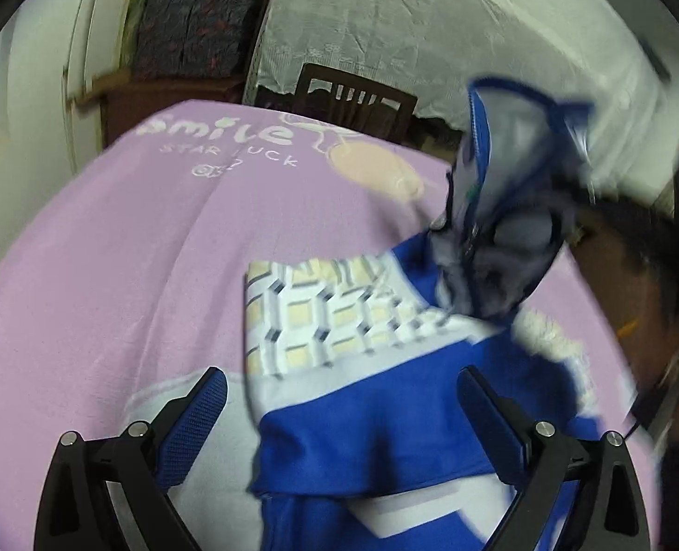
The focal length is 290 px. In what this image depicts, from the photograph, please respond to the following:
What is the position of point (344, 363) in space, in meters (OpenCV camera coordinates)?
(0.003, 0.054, 0.169)

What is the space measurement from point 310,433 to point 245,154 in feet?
1.053

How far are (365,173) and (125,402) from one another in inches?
15.15

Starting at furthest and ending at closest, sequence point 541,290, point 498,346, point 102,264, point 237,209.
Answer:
point 541,290 → point 237,209 → point 498,346 → point 102,264

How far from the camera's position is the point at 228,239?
0.222 meters

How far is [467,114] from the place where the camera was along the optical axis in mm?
901

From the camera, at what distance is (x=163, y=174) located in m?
0.259

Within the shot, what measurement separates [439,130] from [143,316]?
1.164 m

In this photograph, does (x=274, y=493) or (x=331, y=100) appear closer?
(x=274, y=493)

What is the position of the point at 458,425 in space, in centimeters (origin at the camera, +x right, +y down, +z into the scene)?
(7.6, 9.5, 15.3)

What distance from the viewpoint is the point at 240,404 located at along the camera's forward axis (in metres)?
0.137

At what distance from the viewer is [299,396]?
14.7 centimetres

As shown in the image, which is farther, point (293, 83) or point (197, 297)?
point (293, 83)

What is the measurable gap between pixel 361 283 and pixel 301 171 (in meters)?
0.192

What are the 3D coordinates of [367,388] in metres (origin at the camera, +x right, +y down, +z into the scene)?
(0.016, 0.065, 0.157)

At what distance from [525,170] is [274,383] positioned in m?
0.212

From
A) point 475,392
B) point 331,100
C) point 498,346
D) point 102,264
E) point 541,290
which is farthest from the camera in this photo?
point 331,100

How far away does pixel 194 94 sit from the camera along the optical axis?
2.594ft

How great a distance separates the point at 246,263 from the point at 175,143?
0.808ft

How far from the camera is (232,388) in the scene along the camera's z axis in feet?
0.464

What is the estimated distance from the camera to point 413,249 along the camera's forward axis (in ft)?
0.852

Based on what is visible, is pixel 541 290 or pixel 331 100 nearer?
pixel 541 290

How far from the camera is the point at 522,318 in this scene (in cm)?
25.9
